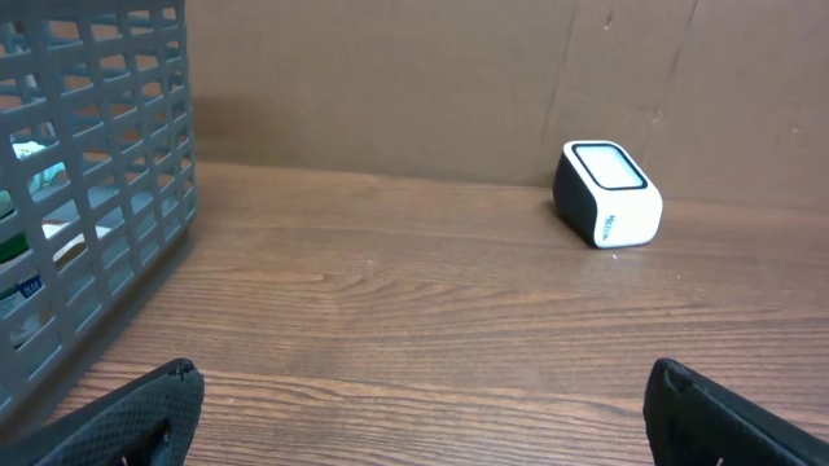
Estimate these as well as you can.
Operator: Which half of the photo should I crop off to remove the scanner, right or left?
Robot: right
Operator: Scanning sideways across the image, starting from which edge, right or left, would the scanner turn up sooner?
Robot: right
